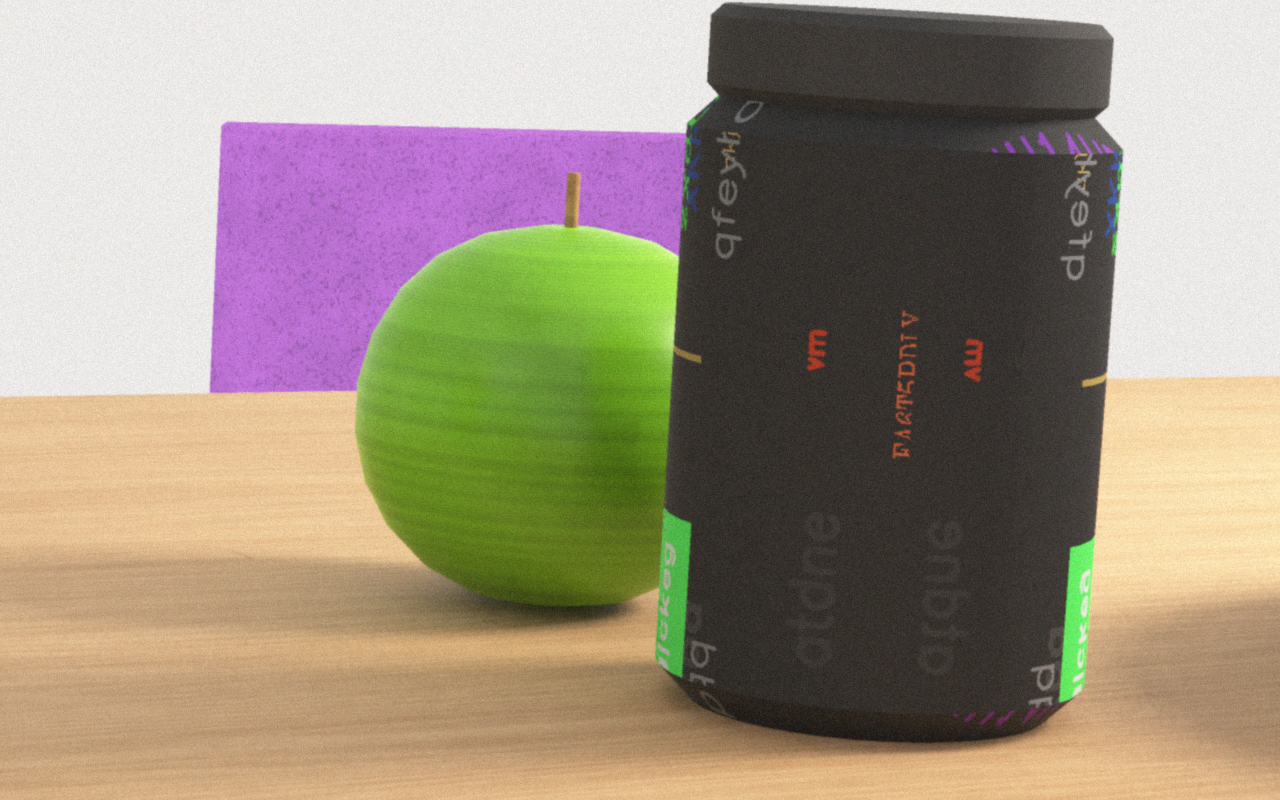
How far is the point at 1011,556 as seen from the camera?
0.602 meters

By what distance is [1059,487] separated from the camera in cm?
60.8

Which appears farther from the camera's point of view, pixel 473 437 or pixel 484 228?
pixel 484 228

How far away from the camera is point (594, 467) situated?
673mm

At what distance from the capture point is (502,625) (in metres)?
0.687

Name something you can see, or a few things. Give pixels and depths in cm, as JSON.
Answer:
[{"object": "jar", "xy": [889, 372], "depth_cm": 59.3}]

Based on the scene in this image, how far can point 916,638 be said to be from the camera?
1.964 ft

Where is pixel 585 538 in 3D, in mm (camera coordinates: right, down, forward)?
(-10, 25, 679)

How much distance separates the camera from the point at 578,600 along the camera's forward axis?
0.696 m

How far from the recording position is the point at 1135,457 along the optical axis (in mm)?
966

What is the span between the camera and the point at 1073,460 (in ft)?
2.001

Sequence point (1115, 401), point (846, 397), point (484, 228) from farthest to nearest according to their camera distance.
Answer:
1. point (484, 228)
2. point (1115, 401)
3. point (846, 397)

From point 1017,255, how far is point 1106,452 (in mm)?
384

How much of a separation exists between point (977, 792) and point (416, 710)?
94 millimetres

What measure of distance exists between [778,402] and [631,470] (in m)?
0.080

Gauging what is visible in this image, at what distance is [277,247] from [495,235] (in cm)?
279.5

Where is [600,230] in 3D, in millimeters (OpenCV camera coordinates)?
(-7, -31, 704)
